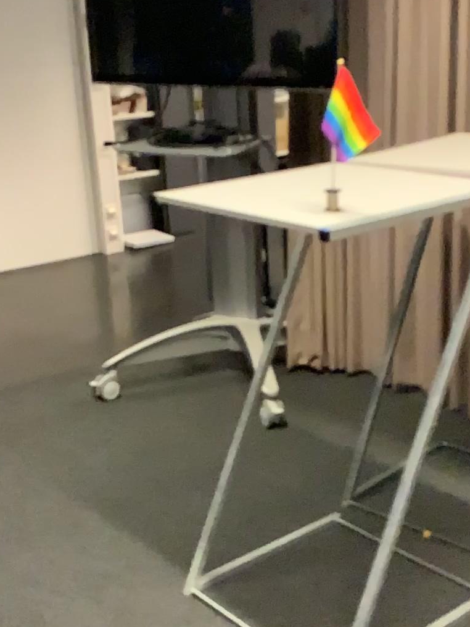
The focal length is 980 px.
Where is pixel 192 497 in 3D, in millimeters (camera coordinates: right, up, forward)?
(-142, -605, 3209)

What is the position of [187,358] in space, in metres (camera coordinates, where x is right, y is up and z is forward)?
(-0.21, -0.20, 4.39)

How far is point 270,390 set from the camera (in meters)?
2.59

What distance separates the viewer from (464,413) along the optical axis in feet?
11.8

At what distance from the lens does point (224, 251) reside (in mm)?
4197

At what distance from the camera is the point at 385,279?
394cm

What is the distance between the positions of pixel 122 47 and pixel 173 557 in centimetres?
205

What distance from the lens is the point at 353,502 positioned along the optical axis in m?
3.11

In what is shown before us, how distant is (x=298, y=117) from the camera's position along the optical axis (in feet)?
13.2

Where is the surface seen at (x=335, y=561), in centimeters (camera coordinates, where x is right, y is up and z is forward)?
(29, -71, 277)

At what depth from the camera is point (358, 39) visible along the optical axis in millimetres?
3733

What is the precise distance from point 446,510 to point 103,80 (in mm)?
2106

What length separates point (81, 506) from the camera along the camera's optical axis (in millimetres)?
3164

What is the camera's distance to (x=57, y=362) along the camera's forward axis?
4457 mm
